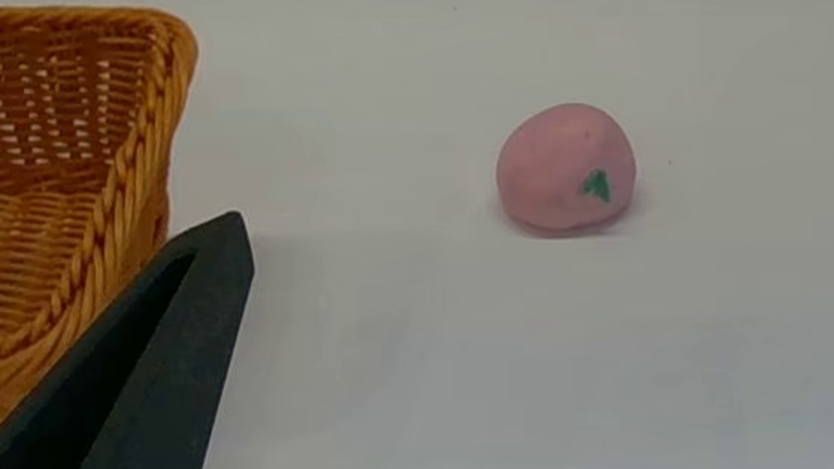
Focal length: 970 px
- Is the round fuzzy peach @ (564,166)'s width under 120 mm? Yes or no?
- yes
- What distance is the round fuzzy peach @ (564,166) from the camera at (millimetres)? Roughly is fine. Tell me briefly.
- 409 mm, roughly.
